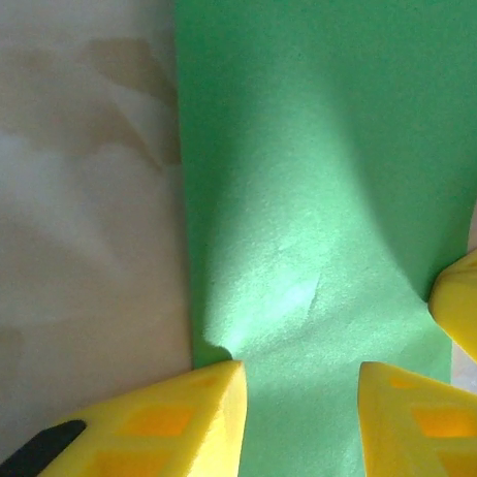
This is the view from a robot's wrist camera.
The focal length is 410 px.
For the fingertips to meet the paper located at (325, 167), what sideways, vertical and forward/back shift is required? 0.5 centimeters right; 4.5 centimeters up; 1.8 centimeters forward.
